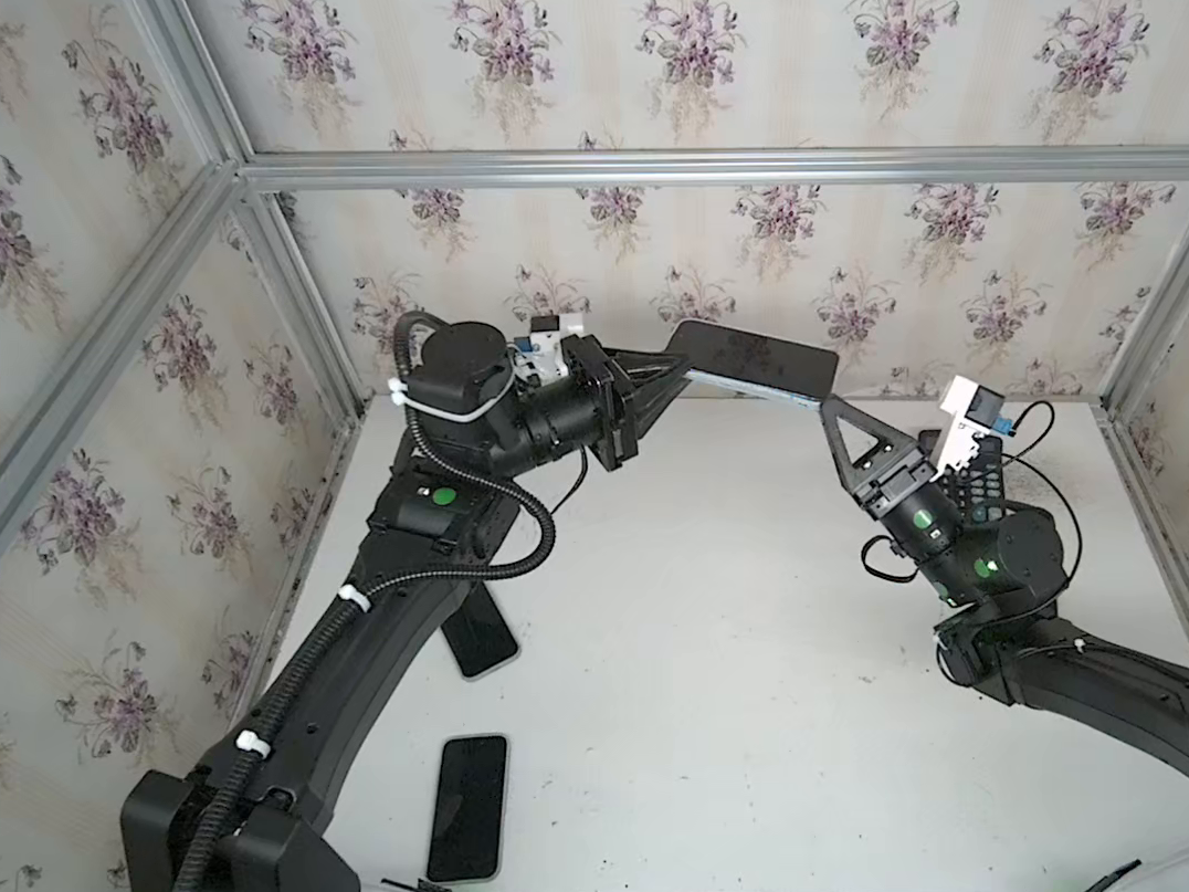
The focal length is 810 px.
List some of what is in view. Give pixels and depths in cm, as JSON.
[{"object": "black phone", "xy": [466, 824], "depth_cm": 82.0}]
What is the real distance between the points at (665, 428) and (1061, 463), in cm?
74.8
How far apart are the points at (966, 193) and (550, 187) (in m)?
0.548
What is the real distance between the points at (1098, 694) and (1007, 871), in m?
0.353
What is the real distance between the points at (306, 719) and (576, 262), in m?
0.811
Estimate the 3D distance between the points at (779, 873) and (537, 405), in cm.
52.9
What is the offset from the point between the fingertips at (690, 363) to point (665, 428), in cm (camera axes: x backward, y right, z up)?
1.4, -2.0, -5.6
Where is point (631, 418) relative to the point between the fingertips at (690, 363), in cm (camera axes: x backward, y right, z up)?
4.9, -4.5, -5.0
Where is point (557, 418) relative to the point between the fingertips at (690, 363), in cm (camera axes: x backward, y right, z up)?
7.3, -9.8, -5.2
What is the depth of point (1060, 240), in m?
1.107
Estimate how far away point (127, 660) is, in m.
0.800
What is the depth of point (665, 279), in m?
1.149
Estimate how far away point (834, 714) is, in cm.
92.3
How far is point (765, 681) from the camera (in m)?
0.942
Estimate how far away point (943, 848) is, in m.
0.823
